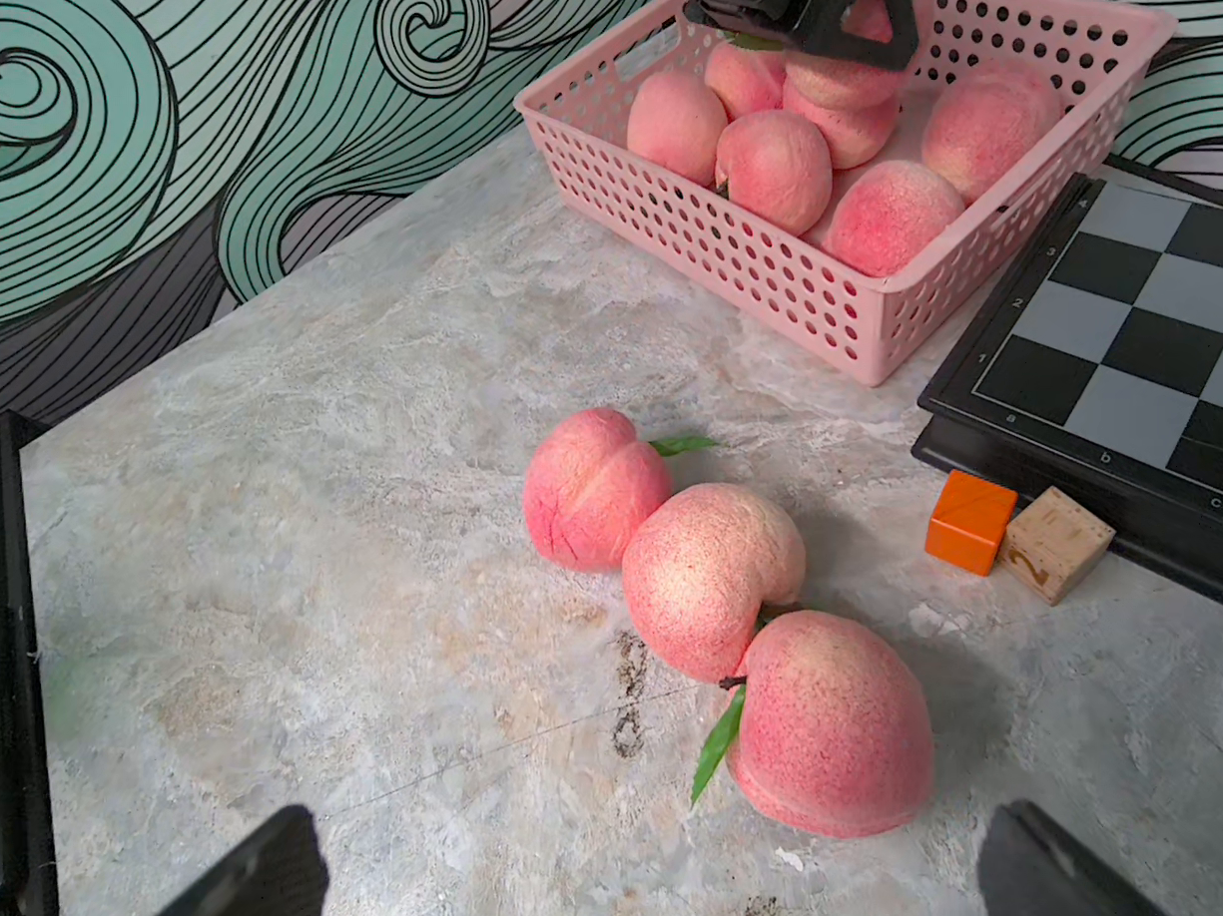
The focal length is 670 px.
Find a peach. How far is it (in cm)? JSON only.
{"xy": [712, 560], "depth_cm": 26.8}
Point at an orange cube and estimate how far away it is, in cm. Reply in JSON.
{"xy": [977, 506], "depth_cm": 29.9}
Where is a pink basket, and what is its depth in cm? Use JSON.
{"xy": [858, 319], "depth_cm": 34.4}
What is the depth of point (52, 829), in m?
0.352
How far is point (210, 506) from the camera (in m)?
0.456
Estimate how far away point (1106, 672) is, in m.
0.273
